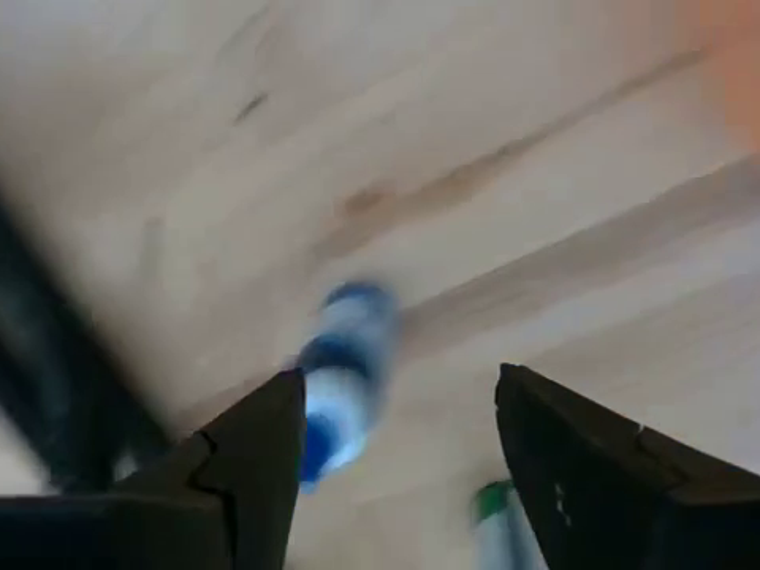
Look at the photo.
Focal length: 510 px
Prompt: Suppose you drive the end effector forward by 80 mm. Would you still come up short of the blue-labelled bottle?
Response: No

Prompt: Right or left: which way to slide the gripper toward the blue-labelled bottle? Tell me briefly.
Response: For the blue-labelled bottle, it's left.

